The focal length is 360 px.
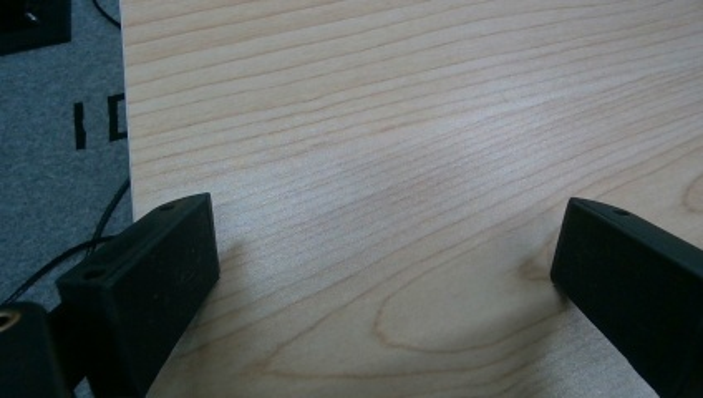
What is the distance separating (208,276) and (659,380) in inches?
3.58

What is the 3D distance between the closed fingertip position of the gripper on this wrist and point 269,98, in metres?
0.06

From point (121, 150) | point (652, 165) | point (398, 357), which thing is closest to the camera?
point (398, 357)

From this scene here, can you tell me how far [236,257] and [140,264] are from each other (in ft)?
0.12

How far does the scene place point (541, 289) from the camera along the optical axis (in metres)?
0.10

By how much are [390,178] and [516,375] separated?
2.41 inches

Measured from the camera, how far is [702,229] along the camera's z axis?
10.4 centimetres

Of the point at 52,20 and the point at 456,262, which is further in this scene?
the point at 52,20

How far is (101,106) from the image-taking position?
849 millimetres

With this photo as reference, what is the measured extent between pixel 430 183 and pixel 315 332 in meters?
0.05

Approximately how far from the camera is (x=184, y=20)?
13.7 cm

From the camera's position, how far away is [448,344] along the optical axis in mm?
90

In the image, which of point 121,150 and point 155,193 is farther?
point 121,150

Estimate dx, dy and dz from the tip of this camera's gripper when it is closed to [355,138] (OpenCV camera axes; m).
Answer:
(-0.009, -0.026, 0.003)

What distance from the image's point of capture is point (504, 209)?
106 mm

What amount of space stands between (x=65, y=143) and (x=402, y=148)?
0.96 metres

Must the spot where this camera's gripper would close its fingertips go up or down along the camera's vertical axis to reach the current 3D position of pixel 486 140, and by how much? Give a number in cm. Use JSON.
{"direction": "up", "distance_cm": 2.6}

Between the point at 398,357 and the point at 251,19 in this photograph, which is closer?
the point at 398,357

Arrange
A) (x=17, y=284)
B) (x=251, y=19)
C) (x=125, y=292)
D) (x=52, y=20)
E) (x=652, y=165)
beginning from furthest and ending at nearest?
(x=52, y=20), (x=17, y=284), (x=251, y=19), (x=652, y=165), (x=125, y=292)

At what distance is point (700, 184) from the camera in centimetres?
11.0

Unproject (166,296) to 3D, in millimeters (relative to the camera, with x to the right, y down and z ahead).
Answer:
(-35, 19, 68)

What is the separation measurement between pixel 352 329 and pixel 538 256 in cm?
5.5

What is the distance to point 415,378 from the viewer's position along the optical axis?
86mm

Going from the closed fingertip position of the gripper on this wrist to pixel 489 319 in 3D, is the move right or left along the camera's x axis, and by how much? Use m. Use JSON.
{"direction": "right", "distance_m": 0.026}

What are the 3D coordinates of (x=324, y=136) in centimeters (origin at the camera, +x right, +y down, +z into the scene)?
(-0.8, -2.0, 11.6)

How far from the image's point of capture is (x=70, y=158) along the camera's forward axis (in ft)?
2.59

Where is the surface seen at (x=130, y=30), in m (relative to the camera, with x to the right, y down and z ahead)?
(-0.083, -0.064, 0.135)
